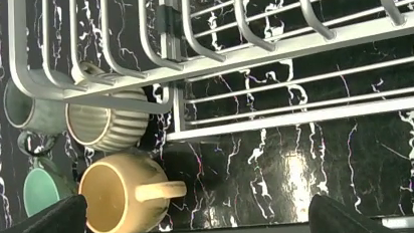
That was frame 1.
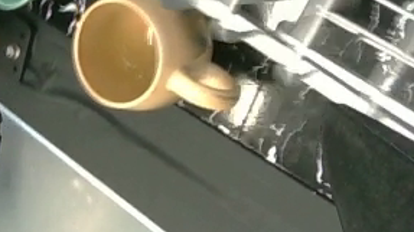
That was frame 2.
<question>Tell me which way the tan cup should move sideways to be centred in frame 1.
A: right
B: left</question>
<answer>A</answer>
